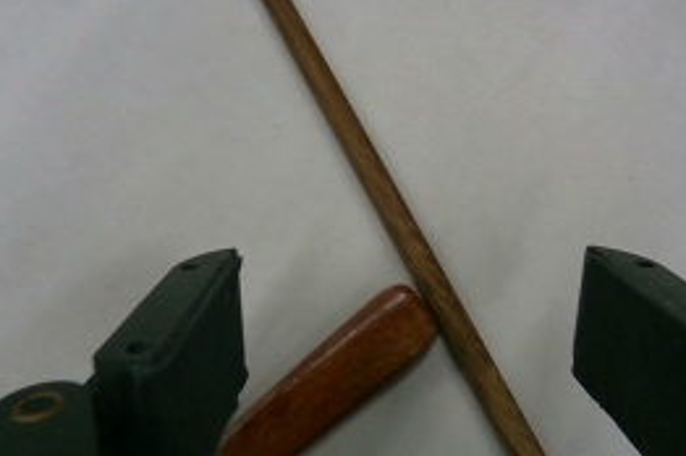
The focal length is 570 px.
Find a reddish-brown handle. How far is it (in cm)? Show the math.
Location: (318, 391)
Edges: (253, 407), (294, 455)
Apparent span = √((294 - 253)² + (455 - 407)²) = 63 px
Actual span ≈ 1.3 cm
Depth = focal length × actual span / apparent span = 570 × 1.3 / 63 = 11.8 cm
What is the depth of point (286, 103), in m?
0.132
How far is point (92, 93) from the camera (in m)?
0.128
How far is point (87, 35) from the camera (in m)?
0.130
